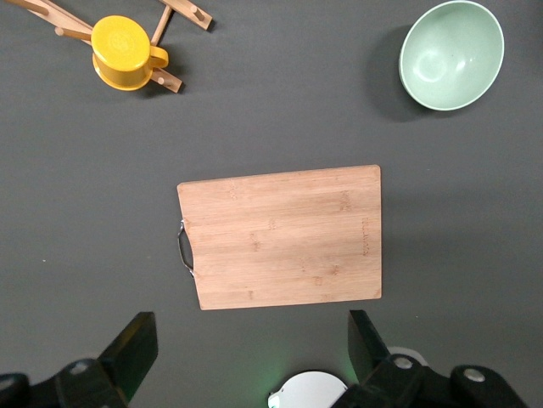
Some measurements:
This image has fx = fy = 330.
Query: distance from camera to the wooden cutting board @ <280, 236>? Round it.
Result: 56 cm
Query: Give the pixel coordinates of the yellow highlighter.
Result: can't see any yellow highlighter
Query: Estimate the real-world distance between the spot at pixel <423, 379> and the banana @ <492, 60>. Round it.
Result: not in this picture
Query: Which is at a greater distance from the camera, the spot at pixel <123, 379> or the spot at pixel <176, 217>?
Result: the spot at pixel <176, 217>
